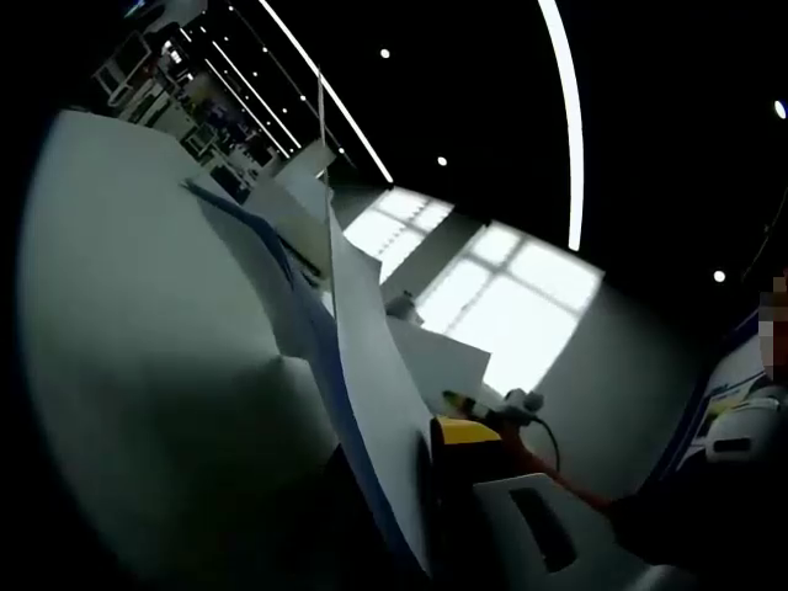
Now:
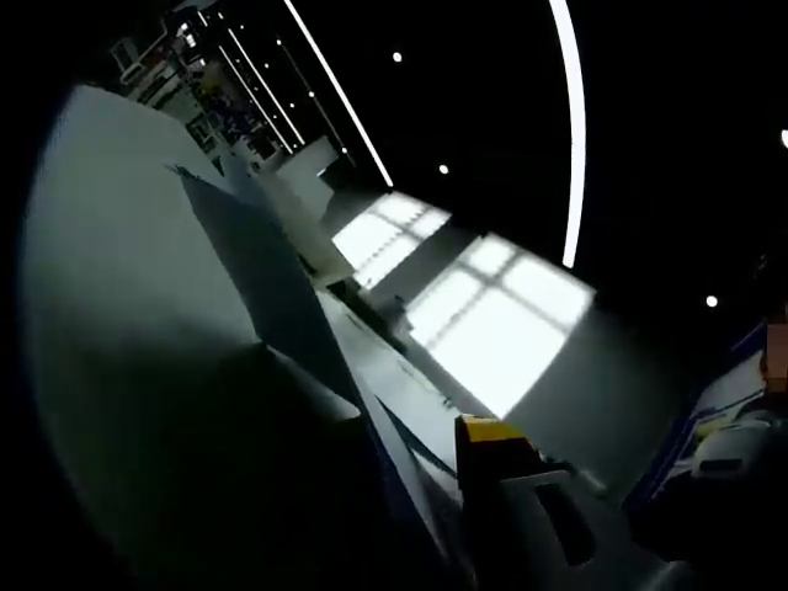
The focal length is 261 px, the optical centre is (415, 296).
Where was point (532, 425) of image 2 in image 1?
[550, 409]
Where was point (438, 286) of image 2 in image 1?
[446, 278]
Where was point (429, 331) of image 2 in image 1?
[440, 324]
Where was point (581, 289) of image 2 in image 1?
[589, 271]
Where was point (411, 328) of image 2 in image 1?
[421, 321]
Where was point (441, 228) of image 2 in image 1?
[444, 220]
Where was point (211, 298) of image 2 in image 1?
[221, 313]
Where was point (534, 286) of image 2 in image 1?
[542, 271]
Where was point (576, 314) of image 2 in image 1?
[586, 297]
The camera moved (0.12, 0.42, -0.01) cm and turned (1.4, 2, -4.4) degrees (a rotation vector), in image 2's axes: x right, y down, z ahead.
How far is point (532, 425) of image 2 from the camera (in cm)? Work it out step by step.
Same point in image 1: (550, 409)
Lens distortion: too large to triangulate
Depth by eye ≈ 208.8 cm
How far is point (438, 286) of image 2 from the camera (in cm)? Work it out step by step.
Same point in image 1: (446, 278)
Lens distortion: small
Corrected for the turn = (446, 278) rotated by (-1.4, -2, 4.4) degrees = (438, 287)
Parallax in y = 287 - 286 = 1 px, too small to triangulate
Depth by eye ≈ 331.8 cm
